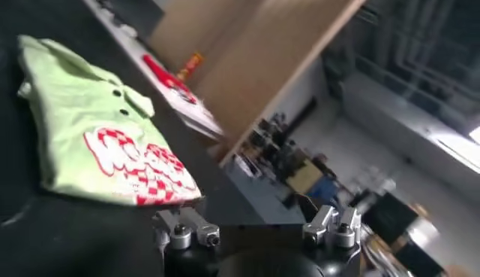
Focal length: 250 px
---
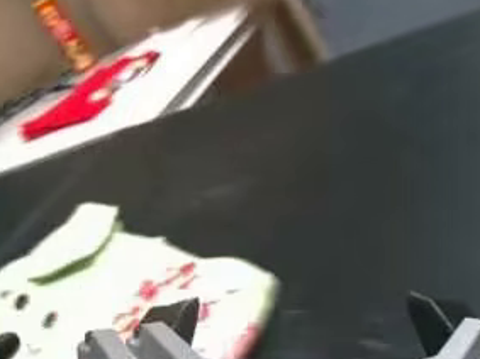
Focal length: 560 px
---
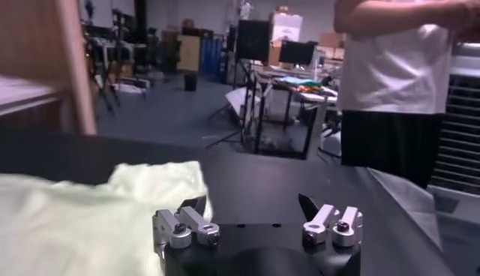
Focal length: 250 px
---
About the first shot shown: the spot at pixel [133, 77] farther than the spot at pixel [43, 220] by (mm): 462
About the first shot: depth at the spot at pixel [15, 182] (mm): 189
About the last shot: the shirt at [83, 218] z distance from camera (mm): 345
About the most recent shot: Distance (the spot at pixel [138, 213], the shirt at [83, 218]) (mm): 73
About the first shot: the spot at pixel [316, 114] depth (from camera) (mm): 6550
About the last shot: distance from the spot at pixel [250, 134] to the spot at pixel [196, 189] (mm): 2254
